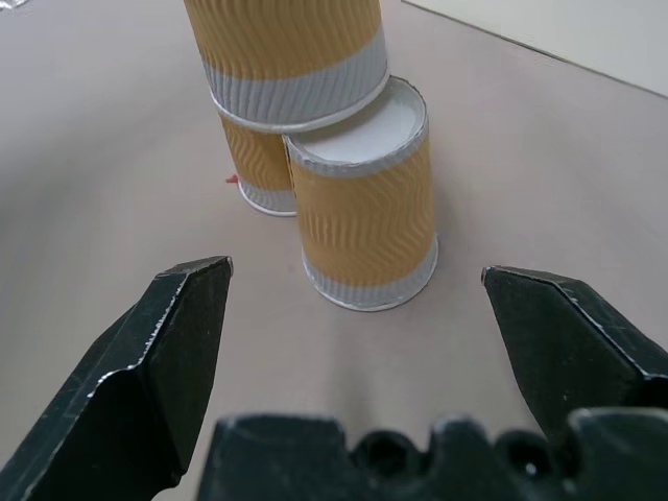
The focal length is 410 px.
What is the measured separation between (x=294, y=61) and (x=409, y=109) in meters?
0.046

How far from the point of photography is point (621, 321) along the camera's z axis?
0.067 metres

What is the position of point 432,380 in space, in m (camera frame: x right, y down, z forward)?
(0.044, 0.056, 0.176)

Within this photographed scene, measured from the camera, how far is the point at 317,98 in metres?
0.147

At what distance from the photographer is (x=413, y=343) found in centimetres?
18.7

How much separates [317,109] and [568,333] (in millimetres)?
111

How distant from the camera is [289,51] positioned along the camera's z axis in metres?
0.135

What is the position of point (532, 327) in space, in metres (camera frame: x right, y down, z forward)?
(0.041, 0.016, 0.083)

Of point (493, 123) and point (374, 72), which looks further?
point (493, 123)

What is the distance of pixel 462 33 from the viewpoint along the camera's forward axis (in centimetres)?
32.4

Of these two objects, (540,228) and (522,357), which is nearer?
(522,357)

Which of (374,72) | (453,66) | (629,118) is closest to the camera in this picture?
(374,72)

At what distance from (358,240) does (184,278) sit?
0.325 ft

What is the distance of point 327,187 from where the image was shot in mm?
148

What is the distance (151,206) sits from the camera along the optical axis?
25.9cm

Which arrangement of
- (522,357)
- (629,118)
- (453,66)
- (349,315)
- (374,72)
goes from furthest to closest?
(453,66)
(629,118)
(349,315)
(374,72)
(522,357)

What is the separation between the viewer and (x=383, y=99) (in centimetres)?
16.0

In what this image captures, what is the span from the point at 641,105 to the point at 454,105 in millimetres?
110

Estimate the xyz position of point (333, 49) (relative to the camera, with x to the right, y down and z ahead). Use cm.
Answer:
(0.1, -6.8, 13.8)

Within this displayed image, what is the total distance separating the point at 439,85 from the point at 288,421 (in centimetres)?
29.0

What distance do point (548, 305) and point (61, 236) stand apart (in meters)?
0.272

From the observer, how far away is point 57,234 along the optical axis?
10.01 inches
